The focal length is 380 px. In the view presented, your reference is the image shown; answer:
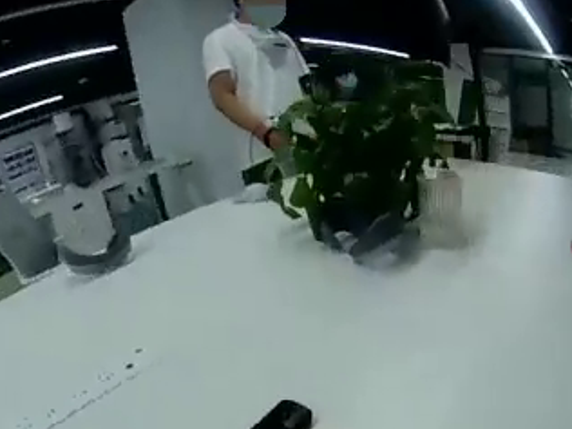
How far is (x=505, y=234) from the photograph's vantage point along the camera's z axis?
61.7 centimetres

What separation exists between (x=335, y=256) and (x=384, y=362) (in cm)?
25.1

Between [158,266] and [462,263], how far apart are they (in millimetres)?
510

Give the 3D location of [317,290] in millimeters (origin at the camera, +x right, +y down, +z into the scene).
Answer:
(43, 101, 508)

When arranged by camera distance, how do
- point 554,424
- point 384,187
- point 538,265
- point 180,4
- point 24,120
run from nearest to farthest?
point 554,424 < point 538,265 < point 384,187 < point 180,4 < point 24,120

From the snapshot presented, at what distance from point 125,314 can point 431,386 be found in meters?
0.425

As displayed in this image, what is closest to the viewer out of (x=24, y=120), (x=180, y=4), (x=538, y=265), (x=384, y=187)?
(x=538, y=265)

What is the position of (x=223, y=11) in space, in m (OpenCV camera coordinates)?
(-0.336, -1.263, 2.084)

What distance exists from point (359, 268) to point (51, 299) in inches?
21.49

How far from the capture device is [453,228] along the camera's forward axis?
25.78 inches

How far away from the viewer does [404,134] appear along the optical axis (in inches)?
25.76

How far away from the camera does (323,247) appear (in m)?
0.634

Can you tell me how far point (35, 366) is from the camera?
41.2 cm

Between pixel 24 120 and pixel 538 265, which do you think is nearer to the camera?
pixel 538 265

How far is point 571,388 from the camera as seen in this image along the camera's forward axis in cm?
27.9

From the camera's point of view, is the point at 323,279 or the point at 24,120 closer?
the point at 323,279

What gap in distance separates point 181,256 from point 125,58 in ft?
13.901

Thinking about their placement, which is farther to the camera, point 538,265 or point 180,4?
point 180,4

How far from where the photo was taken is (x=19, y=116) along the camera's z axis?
132.16 inches

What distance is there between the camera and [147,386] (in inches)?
14.24

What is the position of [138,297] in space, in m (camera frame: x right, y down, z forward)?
(-0.229, 0.123, 0.554)

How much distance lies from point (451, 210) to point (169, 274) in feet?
1.718

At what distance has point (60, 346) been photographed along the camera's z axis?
452 millimetres
